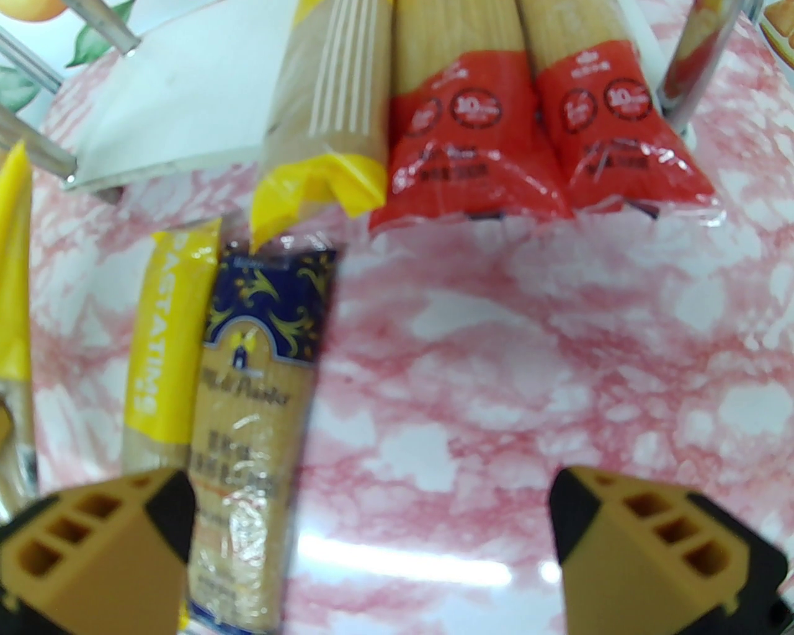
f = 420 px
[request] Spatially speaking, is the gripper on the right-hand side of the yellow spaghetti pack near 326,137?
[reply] yes
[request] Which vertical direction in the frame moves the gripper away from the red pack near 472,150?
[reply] down
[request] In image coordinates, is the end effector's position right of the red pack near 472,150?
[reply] no
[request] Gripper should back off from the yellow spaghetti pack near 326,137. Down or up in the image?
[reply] down
